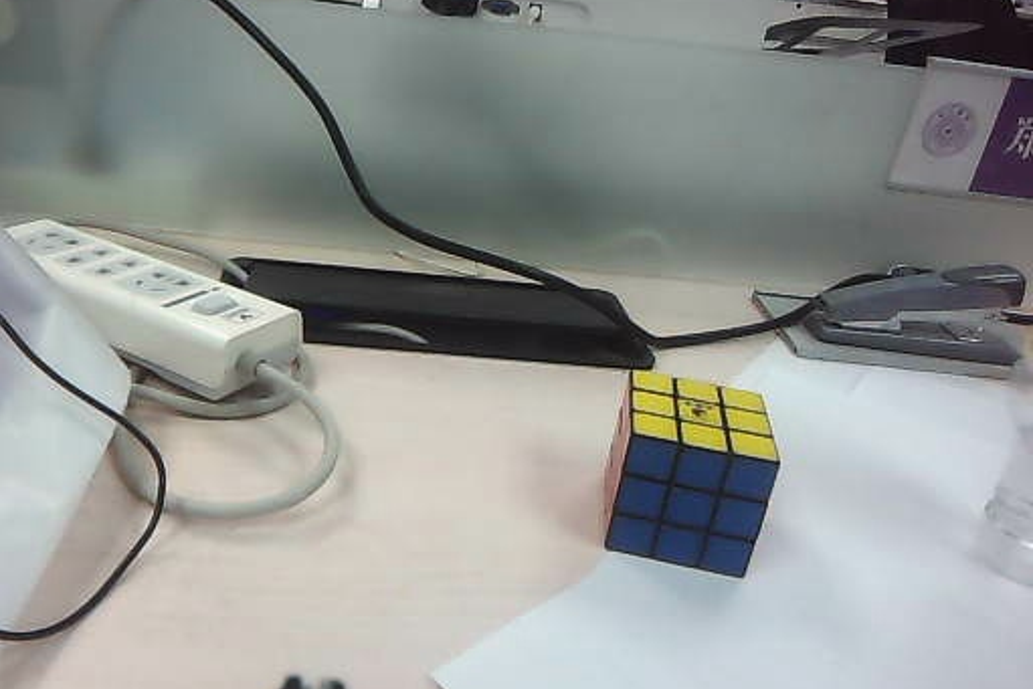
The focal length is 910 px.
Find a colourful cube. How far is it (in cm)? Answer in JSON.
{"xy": [692, 469], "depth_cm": 35.9}
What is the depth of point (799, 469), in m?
0.45
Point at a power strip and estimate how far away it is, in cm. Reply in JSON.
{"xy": [152, 304], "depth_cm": 44.3}
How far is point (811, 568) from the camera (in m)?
0.39
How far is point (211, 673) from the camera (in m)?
0.30
